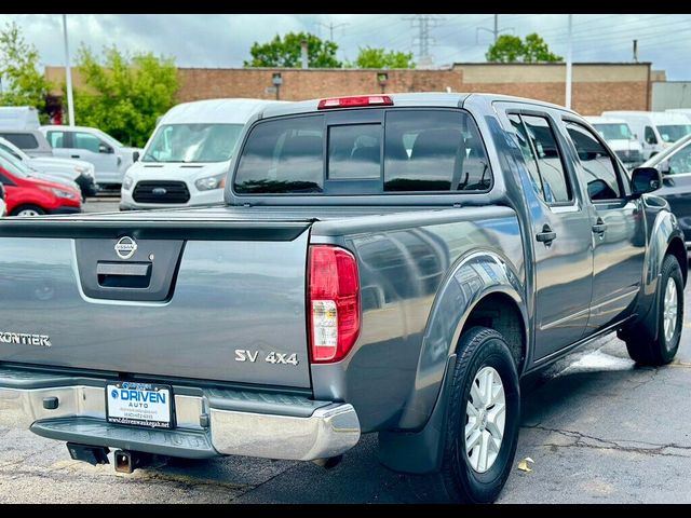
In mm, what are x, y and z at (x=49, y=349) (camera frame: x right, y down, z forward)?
(-1241, 377, 3750)

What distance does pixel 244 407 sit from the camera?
128 inches

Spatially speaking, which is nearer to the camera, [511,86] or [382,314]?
[382,314]

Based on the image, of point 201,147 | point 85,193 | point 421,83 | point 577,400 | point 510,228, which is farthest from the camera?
point 421,83

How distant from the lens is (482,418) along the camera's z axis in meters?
4.05

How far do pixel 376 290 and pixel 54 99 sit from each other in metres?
42.4

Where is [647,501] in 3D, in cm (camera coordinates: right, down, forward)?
(139, 112, 413)

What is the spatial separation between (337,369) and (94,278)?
111 cm

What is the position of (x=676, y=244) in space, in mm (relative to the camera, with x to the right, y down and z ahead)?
(2522, -111, 6828)

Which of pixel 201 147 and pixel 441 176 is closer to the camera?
pixel 441 176

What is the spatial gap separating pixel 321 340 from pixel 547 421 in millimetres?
2668

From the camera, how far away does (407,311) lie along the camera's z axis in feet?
11.5

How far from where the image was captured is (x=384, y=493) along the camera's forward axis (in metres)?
4.28

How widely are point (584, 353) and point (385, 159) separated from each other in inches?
128

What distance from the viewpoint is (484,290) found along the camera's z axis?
398 centimetres

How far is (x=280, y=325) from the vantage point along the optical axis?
10.6 ft

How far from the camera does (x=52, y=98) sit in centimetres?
4244

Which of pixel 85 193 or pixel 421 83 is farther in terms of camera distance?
pixel 421 83

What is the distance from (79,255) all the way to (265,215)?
1.21m

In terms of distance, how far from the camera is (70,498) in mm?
4316

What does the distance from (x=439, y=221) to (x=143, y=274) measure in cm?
124

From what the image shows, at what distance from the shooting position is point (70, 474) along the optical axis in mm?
4660

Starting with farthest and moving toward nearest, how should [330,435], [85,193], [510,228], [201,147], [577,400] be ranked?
[85,193], [201,147], [577,400], [510,228], [330,435]
